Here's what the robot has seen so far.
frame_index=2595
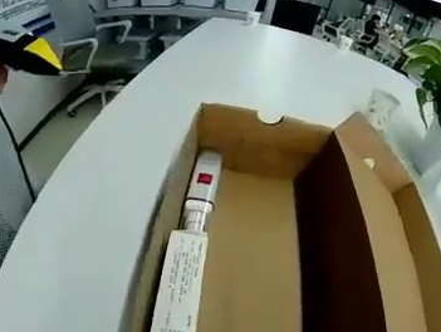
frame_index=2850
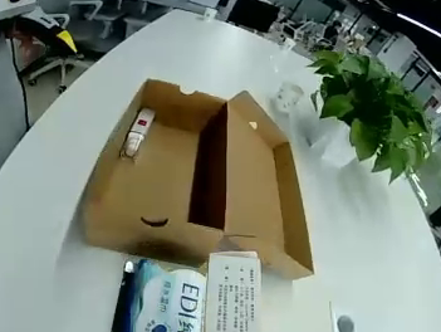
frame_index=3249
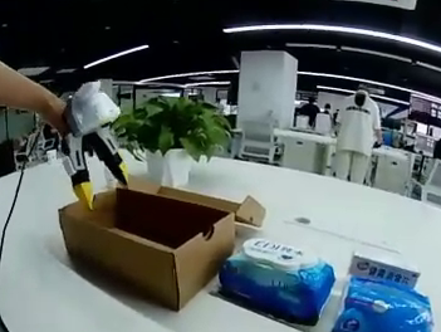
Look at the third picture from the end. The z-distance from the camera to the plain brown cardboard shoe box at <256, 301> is 8 inches.
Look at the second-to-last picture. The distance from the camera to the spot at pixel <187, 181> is 17 inches.
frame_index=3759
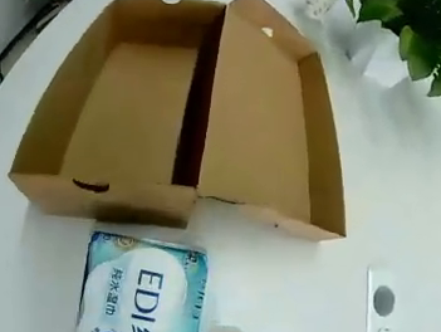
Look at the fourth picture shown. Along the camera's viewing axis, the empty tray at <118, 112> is 12 inches out.
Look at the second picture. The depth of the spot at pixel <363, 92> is 20 inches.
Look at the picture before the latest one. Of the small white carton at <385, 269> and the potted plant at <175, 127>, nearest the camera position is the small white carton.
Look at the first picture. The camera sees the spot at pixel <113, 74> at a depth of 63 inches.
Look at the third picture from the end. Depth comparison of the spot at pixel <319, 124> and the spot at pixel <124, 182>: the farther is the spot at pixel <319, 124>.
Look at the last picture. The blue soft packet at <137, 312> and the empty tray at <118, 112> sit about 9 inches from each other.
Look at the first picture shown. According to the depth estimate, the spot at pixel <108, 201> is 11 inches from the camera.
